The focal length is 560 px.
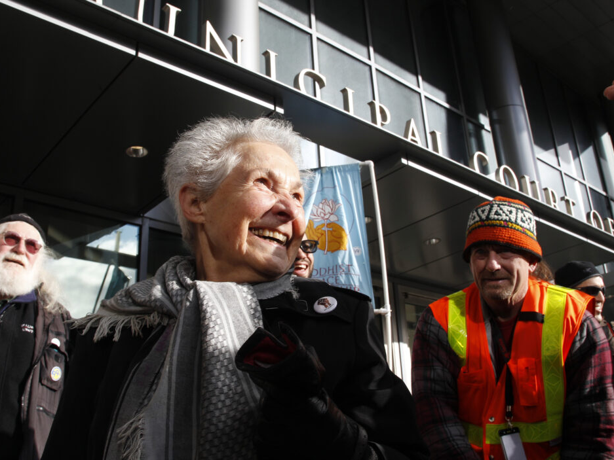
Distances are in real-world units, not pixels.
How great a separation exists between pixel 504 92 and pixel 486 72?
53cm

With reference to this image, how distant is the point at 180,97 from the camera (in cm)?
440

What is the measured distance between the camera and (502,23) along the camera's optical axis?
10.8 meters

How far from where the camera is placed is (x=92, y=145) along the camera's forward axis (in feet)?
16.4

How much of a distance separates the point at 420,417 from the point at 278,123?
1.47m

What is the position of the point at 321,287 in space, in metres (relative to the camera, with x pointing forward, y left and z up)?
(1.45, -0.04, -0.15)

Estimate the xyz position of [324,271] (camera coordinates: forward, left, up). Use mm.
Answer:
(4408, -134, -331)

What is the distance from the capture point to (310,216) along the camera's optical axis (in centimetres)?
462

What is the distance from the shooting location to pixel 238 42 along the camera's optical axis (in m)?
4.97

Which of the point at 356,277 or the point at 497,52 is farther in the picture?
the point at 497,52

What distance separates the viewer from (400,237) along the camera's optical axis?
8119mm

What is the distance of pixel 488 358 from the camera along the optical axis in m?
2.50

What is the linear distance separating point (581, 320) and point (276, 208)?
5.64 ft

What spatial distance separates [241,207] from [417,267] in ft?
26.9

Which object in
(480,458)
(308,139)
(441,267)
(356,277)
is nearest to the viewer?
(480,458)

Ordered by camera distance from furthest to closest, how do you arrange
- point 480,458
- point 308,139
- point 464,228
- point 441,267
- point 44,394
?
point 441,267 → point 464,228 → point 308,139 → point 44,394 → point 480,458

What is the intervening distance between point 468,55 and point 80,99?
877cm

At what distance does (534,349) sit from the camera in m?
2.46

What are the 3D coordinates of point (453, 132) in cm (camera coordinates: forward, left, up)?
(981, -256, 171)

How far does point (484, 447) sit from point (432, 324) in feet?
1.95

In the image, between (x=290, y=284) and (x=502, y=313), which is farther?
(x=502, y=313)

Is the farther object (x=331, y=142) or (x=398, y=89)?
(x=398, y=89)

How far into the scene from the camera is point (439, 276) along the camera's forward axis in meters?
9.94
